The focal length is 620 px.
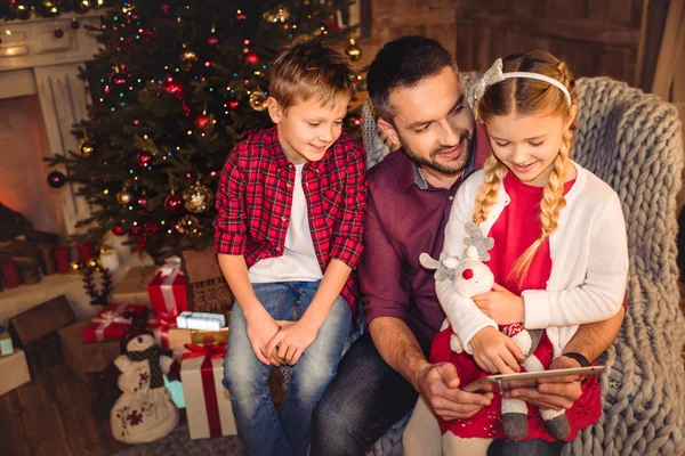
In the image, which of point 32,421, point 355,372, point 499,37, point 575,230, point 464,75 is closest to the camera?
point 575,230

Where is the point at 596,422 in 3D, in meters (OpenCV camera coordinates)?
(0.65, 0.49, 1.57)

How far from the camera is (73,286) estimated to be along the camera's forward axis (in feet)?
11.9

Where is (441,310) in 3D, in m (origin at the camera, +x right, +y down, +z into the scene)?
(0.31, 0.26, 1.95)

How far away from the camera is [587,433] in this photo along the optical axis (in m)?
1.59

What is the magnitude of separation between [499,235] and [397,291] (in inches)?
17.2

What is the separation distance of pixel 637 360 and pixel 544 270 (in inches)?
13.0

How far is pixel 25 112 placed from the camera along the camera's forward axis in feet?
12.0

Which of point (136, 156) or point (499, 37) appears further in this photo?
point (499, 37)

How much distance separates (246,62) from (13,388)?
2041 millimetres

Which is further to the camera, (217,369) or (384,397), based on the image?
(217,369)

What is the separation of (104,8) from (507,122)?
2620 millimetres

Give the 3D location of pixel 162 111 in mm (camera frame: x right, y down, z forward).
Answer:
(-797, -519, 2746)

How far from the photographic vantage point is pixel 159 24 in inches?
110

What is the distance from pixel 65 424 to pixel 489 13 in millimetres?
3853

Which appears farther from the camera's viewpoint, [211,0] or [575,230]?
[211,0]

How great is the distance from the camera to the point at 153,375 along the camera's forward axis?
281 cm

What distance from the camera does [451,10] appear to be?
505cm

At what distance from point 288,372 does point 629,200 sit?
1196 millimetres

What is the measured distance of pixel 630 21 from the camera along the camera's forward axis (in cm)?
339

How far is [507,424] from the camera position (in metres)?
1.49

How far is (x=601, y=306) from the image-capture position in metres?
1.52

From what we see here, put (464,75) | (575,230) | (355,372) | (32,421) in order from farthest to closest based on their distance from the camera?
(32,421) > (464,75) > (355,372) > (575,230)
